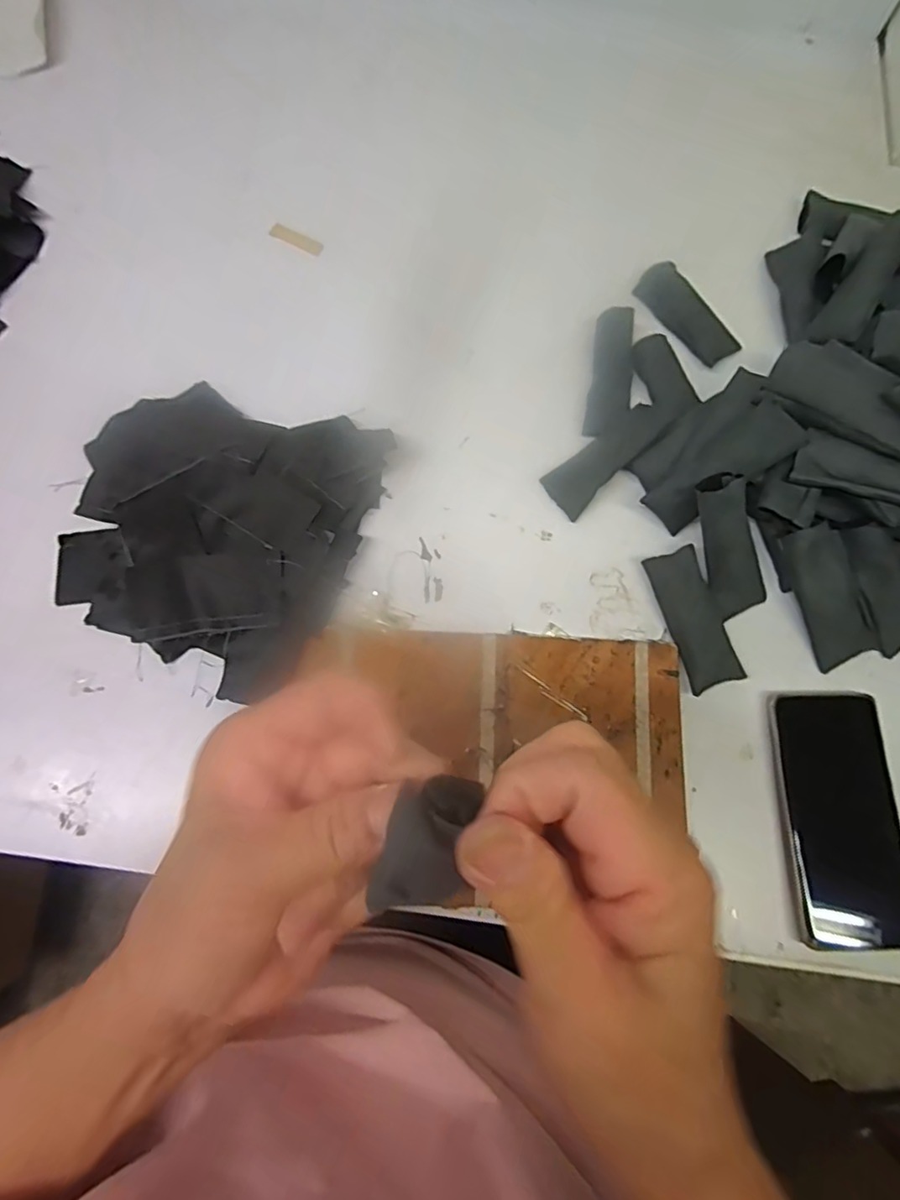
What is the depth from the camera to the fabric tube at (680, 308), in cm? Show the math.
Edges: (646, 270), (729, 356)
Physical span parallel to the image plane ≈ 10.2 cm
Span in the image = sqrt((729 - 646)^2 + (356 - 270)^2) = 120 px
Focal length ≈ 580 px
Depth = focal length * physical span / span in the image = 580 * 10.2 / 120 = 49.3 cm
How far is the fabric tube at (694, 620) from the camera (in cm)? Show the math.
Edges: (667, 554), (718, 685)
Physical span parallel to the image plane ≈ 10.2 cm
Span in the image = sqrt((718 - 667)^2 + (685 - 554)^2) = 141 px
Depth = focal length * physical span / span in the image = 580 * 10.2 / 141 = 42.0 cm
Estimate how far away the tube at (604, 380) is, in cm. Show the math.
Edges: (619, 307), (604, 434)
Physical span parallel to the image plane ≈ 10.2 cm
Span in the image = sqrt((619 - 604)^2 + (434 - 307)^2) = 128 px
Depth = focal length * physical span / span in the image = 580 * 10.2 / 128 = 46.2 cm
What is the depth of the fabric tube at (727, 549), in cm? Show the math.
Edges: (716, 478), (740, 614)
Physical span parallel to the image plane ≈ 9.7 cm
Span in the image = sqrt((740 - 716)^2 + (614 - 478)^2) = 138 px
Depth = focal length * physical span / span in the image = 580 * 9.7 / 138 = 40.8 cm
